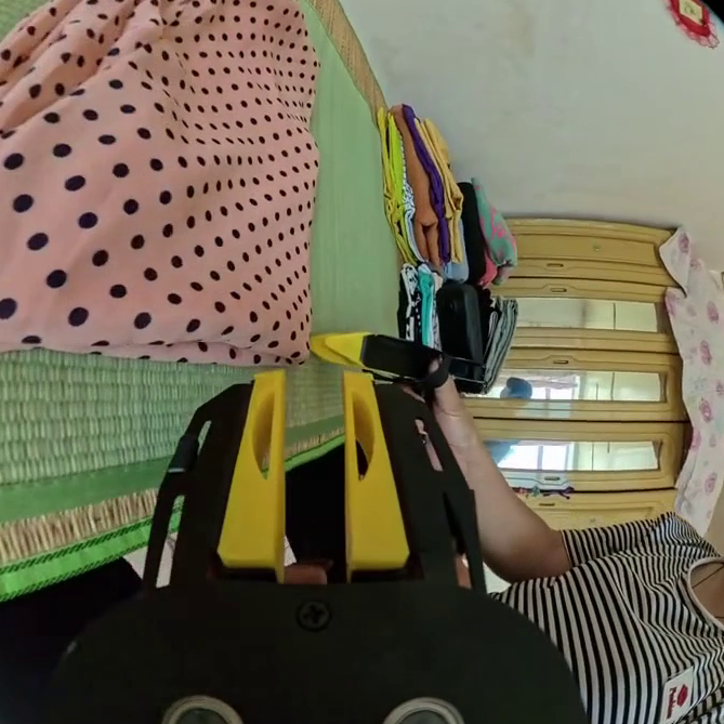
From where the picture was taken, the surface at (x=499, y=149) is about 104.9 centimeters away.
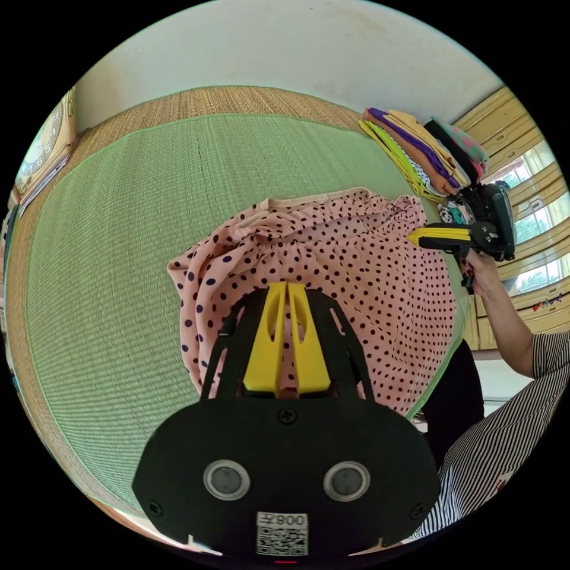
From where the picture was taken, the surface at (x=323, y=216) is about 22.5 centimeters away.
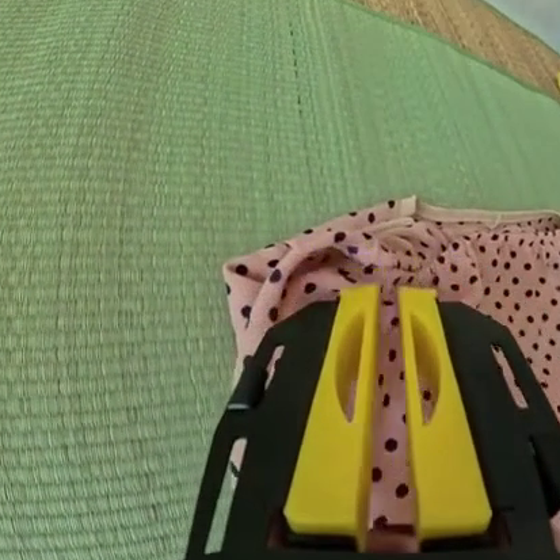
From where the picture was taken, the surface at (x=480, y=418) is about 7.1 centimeters away.
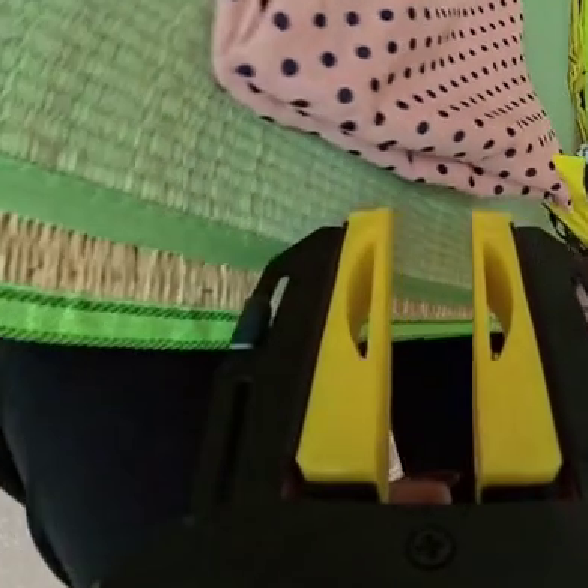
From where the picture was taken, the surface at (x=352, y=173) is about 21.8 centimeters away.
